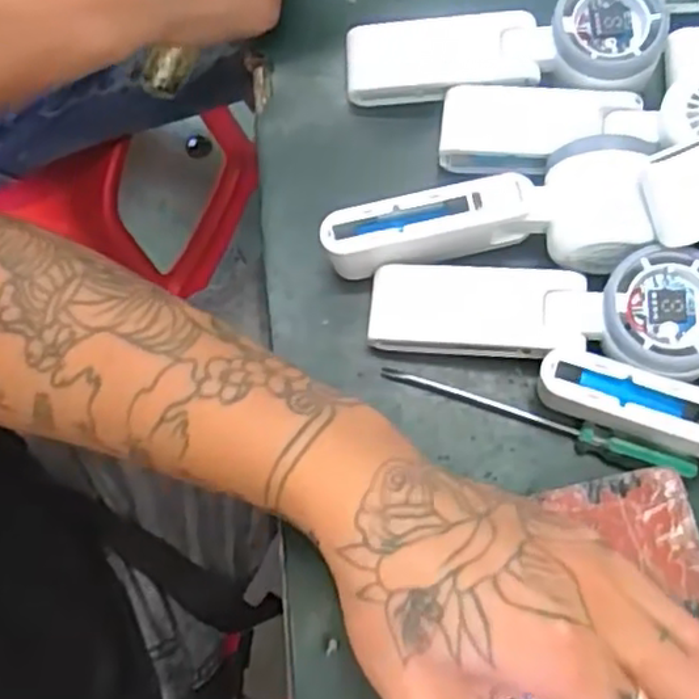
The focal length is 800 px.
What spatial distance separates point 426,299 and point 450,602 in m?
0.161

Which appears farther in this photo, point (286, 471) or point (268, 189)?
point (268, 189)

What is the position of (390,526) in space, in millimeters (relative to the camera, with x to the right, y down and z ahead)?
(15, 61, 285)

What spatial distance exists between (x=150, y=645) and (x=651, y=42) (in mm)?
439

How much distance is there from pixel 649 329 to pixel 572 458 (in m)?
0.075

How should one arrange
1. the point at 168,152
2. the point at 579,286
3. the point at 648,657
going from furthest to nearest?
the point at 168,152 > the point at 579,286 > the point at 648,657

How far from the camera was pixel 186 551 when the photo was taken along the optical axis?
54.4cm

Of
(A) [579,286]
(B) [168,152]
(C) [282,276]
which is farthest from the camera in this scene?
(B) [168,152]

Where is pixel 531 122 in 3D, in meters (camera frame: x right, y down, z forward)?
(0.097, -0.121, 0.406)

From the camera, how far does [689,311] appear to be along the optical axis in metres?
0.339

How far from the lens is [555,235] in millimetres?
367

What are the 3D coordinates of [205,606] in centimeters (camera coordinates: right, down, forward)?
(-9.2, 16.6, 55.5)

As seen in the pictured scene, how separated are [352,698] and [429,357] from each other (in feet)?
0.504

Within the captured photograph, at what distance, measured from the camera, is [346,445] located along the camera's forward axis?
1.006ft

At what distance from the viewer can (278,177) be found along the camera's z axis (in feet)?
1.412

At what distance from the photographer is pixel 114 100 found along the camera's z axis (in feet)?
2.079

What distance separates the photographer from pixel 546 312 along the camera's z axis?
36.9 cm

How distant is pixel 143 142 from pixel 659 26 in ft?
3.490

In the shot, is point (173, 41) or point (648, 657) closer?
point (648, 657)

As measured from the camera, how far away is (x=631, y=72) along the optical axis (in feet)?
1.239

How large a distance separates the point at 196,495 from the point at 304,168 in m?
0.234

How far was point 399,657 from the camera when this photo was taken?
0.274 m

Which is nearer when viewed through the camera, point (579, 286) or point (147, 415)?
point (147, 415)
